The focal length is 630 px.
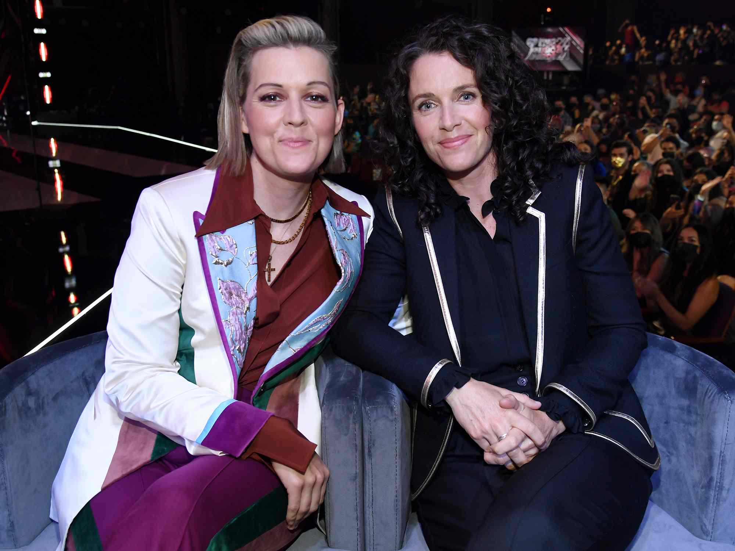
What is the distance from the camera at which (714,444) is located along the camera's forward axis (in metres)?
1.45

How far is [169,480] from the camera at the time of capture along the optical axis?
1224 millimetres

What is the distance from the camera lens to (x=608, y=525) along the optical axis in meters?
1.25

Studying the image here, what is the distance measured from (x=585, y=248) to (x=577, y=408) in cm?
38

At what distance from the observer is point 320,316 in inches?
60.7

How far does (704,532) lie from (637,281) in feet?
7.20

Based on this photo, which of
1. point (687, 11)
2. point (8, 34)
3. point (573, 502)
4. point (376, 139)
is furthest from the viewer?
point (8, 34)

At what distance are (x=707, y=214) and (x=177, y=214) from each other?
282cm

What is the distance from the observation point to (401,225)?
5.45 feet

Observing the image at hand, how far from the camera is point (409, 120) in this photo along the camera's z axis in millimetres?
1714

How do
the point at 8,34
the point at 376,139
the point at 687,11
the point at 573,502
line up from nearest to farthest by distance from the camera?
the point at 573,502
the point at 376,139
the point at 687,11
the point at 8,34

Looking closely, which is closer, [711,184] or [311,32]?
[311,32]

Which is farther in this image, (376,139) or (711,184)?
(711,184)

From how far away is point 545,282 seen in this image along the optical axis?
4.96ft

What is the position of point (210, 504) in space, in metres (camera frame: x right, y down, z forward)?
(-0.30, 0.44, 1.21)

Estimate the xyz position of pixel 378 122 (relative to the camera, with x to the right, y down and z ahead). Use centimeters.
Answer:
(3, -45, 185)

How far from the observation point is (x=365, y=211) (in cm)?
174

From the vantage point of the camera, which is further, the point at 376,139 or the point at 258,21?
the point at 376,139

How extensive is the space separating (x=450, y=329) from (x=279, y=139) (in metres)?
0.62

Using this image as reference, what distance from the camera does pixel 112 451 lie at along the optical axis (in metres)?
1.42

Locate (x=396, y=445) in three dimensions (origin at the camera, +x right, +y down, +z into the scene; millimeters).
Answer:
(66, 387, 1437)

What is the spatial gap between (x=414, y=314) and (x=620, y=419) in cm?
55

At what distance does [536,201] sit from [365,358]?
57 centimetres
